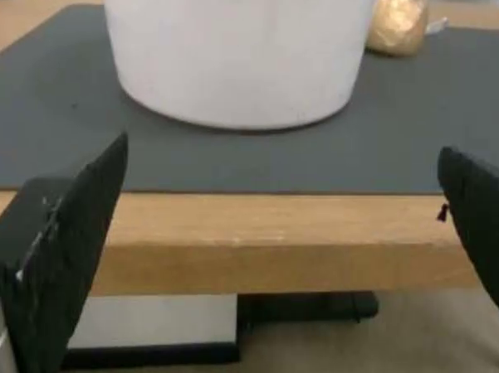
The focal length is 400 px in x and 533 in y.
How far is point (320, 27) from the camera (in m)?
0.26
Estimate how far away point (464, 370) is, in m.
1.14
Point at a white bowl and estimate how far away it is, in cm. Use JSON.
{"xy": [238, 19], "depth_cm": 24.2}
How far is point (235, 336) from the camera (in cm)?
111.1
